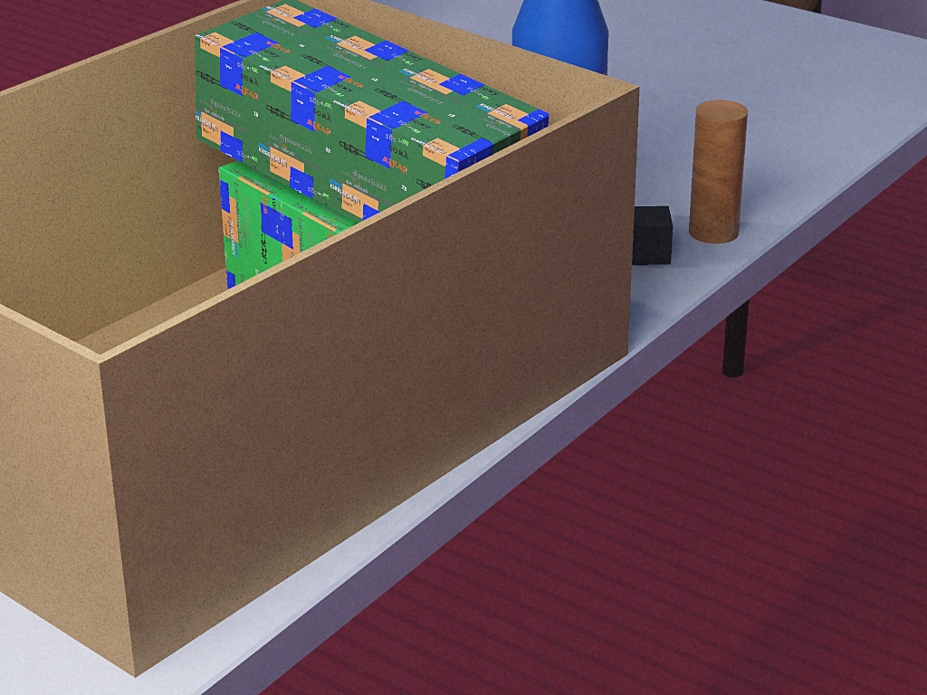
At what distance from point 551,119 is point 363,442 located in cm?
24.1

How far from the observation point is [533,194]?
1.03 meters

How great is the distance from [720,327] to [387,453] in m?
1.77

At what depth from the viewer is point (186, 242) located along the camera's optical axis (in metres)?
1.22

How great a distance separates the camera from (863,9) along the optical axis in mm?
3447

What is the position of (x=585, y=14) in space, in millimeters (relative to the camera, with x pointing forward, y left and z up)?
(1204, -74, 202)

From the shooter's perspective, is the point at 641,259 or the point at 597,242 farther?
the point at 641,259

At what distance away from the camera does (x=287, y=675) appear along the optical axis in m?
2.11

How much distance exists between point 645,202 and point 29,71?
2.40 metres

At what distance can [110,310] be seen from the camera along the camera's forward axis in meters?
1.19

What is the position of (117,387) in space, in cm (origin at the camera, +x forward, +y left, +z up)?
(84.3, 14.7, -1.7)

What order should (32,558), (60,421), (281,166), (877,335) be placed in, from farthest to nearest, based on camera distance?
(877,335), (281,166), (32,558), (60,421)

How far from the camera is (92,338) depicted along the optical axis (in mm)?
1176

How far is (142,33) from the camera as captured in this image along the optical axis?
12.059ft

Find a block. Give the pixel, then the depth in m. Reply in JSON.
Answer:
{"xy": [652, 236], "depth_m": 1.247}

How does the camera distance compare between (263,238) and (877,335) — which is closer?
(263,238)

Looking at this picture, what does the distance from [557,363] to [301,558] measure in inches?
8.05

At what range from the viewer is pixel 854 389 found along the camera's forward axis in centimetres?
259.7
